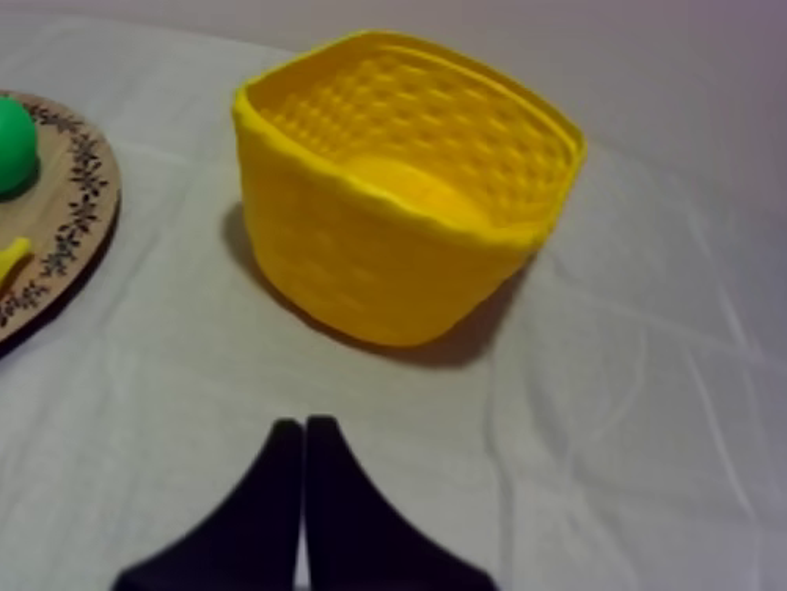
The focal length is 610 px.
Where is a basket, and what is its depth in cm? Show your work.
Pixel: (382, 260)
Endpoints: (233, 109), (528, 257)
Size in the image = √((528 − 233)² + (257 − 109)²) = 330 px
True size ≈ 16.1 cm
Depth = focal length × true size ÷ size in the image = 610 × 16.1 ÷ 330 = 29.8 cm
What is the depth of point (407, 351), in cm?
35.0
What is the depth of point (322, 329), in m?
0.348
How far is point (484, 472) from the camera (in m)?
0.303
